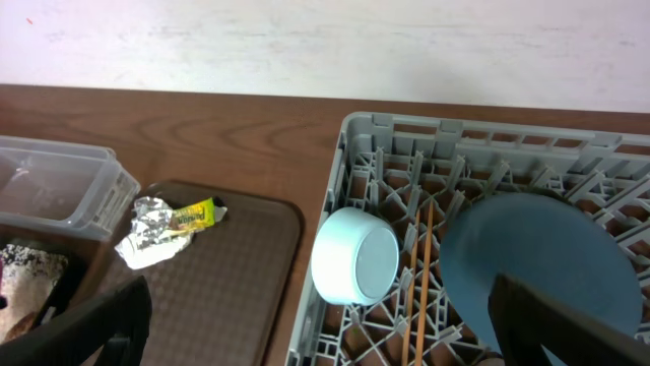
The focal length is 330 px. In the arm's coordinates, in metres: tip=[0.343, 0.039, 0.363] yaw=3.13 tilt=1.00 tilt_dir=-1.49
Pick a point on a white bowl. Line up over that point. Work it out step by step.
White bowl: pixel (355, 253)
Going straight down, the gripper lands: below the image
Gap right in the image ≈ 0.001 m
Gap up in the image ≈ 0.102 m
Image right, in the arm's axes = (cos(yaw), sin(yaw)) = (cos(3.13), sin(3.13)) = (-1.000, 0.012)
Image up, in the arm's axes = (-sin(yaw), cos(yaw)) = (-0.012, -1.000)
Move = gap right × image right + gap up × image up = 0.001 × (-1.000, 0.012) + 0.102 × (-0.012, -1.000) = (-0.002, -0.102) m
Goal = tip + move = (0.343, 0.039) + (-0.002, -0.102) = (0.341, -0.063) m
Distance to move = √((-0.002)² + (-0.102)²) = 0.102 m
Already lined up (within 0.02 m)? 0.102 ≥ 0.02, so no
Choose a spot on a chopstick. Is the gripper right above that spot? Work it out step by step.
Chopstick: pixel (413, 249)
Going straight down, the gripper lands: below the image
Gap right in the image ≈ 0.076 m
Gap up in the image ≈ 0.142 m
Image right, in the arm's axes = (cos(yaw), sin(yaw)) = (cos(3.13), sin(3.13)) = (-1.000, 0.012)
Image up, in the arm's axes = (-sin(yaw), cos(yaw)) = (-0.012, -1.000)
Move = gap right × image right + gap up × image up = 0.076 × (-1.000, 0.012) + 0.142 × (-0.012, -1.000) = (-0.078, -0.141) m
Goal = tip + move = (0.343, 0.039) + (-0.078, -0.141) = (0.265, -0.102) m
Distance to move = √((-0.078)² + (-0.141)²) = 0.161 m
Lined up (within 0.02 m)? 0.161 ≥ 0.02, so no
